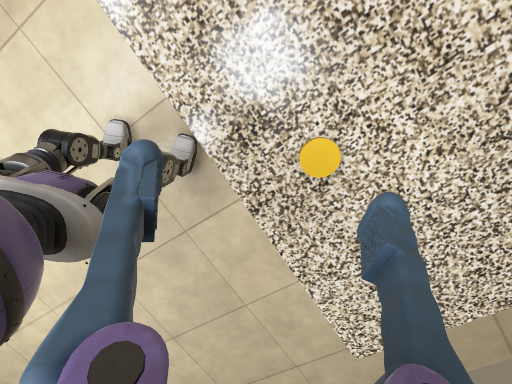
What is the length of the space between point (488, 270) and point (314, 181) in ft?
0.949

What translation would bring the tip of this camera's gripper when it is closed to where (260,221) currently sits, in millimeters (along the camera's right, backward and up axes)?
(1, -266, -44)

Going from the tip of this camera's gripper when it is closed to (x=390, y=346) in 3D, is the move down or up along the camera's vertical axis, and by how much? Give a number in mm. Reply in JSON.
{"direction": "down", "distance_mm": 47}

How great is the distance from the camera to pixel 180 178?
1.403m

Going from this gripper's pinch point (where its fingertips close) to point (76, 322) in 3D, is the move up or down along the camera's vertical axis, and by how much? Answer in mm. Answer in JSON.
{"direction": "down", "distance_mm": 28}

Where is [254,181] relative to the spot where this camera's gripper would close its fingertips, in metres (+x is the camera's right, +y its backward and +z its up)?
(-0.008, -0.244, 0.014)

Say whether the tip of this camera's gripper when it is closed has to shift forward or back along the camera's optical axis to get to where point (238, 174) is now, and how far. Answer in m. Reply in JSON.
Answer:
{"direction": "forward", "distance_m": 0.243}

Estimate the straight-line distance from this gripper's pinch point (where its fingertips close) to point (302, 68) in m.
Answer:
0.242

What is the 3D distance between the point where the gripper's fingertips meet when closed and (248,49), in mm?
250

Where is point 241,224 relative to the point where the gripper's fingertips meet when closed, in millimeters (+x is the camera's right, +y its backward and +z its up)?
(-84, -1331, -176)

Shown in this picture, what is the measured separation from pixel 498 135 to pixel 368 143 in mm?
151

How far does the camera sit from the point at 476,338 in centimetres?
159.0

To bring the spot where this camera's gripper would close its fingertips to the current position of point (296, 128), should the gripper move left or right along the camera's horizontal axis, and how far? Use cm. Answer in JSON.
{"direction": "right", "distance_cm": 4.6}

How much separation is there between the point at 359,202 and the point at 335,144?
0.093 metres

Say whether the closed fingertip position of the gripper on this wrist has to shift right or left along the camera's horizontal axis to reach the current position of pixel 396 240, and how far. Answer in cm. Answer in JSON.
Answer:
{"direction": "right", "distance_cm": 4.9}

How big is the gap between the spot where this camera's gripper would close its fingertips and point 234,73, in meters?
0.245

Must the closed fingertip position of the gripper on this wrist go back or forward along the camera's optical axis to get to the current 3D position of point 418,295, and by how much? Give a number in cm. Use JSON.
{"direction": "back", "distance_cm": 5.1}

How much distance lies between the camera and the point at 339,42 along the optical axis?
0.309 meters

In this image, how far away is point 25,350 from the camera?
203.6 cm

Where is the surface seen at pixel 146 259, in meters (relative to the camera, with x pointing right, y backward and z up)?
(-0.651, -1.615, -0.401)
